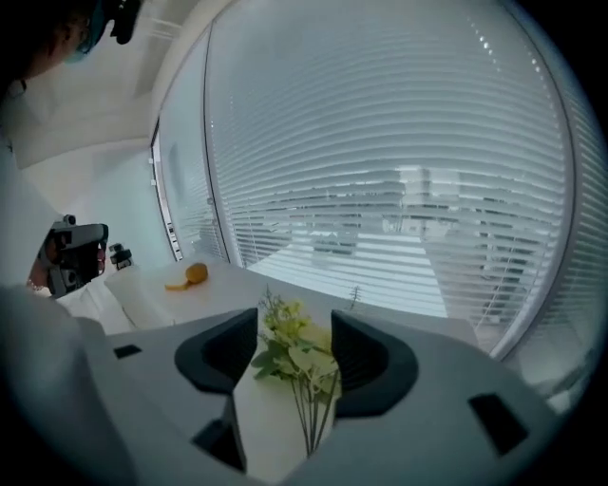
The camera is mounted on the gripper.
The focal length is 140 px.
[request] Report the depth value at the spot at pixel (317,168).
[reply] 300 millimeters
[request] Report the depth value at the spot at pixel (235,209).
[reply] 515 millimeters
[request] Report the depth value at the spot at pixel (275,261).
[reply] 496 millimeters
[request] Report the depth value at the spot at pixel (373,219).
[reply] 274 millimeters
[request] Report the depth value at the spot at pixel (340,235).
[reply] 330 millimeters
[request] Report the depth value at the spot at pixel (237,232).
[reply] 558 millimeters
